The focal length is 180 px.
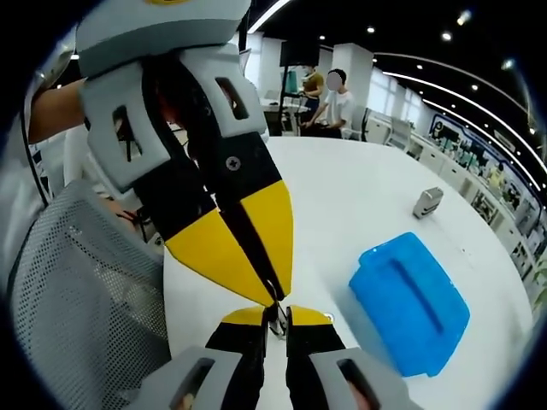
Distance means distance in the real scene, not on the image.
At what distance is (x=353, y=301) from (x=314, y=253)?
0.085m

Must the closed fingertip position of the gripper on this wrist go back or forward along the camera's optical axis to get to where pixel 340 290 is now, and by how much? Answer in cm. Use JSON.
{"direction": "forward", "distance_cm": 7.1}

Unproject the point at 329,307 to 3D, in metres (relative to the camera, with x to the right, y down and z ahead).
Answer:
(0.060, 0.101, 0.179)

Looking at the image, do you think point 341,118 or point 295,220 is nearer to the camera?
point 295,220

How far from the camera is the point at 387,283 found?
20.1 cm

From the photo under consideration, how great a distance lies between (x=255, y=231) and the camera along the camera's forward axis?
0.066m

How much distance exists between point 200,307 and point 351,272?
0.191 meters

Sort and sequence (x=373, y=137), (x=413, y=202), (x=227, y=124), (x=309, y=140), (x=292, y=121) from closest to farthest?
(x=227, y=124)
(x=413, y=202)
(x=309, y=140)
(x=292, y=121)
(x=373, y=137)

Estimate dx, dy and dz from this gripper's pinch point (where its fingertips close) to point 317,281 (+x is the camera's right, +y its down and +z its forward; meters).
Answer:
(0.046, 0.015, 0.080)

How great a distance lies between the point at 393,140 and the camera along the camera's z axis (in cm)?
213.0

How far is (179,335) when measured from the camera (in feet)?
0.447

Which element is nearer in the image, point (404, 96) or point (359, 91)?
point (359, 91)

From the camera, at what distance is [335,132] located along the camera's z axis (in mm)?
1833

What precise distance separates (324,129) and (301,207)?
1.983 metres

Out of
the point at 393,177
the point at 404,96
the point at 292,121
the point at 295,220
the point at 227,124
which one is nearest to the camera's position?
the point at 227,124

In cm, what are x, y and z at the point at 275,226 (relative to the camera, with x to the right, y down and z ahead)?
(0.0, 0.3, 6.9)

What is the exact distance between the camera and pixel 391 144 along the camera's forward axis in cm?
218.3

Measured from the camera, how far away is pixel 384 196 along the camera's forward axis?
1.247 feet

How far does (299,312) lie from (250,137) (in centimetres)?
8.8

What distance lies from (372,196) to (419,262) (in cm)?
21.6

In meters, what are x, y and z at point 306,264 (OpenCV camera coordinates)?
(0.039, 0.060, 0.224)

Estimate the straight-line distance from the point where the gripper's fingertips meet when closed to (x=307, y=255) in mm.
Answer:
116

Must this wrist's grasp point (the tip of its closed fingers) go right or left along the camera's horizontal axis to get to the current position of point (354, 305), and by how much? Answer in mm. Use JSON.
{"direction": "right", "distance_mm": 88}

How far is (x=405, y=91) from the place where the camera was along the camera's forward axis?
3234mm

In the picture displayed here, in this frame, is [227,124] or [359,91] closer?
[227,124]

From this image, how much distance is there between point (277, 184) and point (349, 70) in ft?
12.885

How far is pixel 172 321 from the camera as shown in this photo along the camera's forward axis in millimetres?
146
